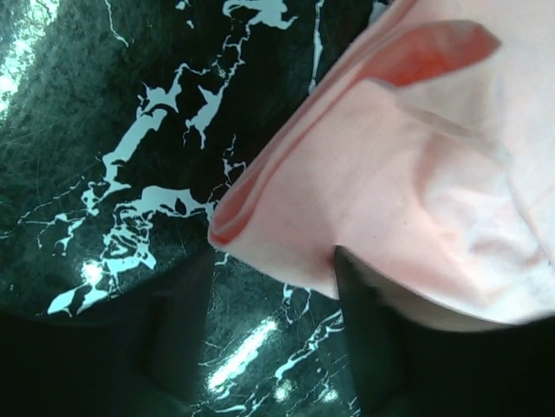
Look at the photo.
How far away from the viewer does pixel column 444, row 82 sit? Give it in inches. about 5in
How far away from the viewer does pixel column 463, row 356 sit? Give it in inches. about 2in
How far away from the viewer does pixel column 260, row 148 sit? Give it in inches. about 5in
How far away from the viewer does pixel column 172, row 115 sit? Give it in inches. about 5in
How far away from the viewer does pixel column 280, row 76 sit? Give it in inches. about 5in
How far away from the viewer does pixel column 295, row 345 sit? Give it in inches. about 9in
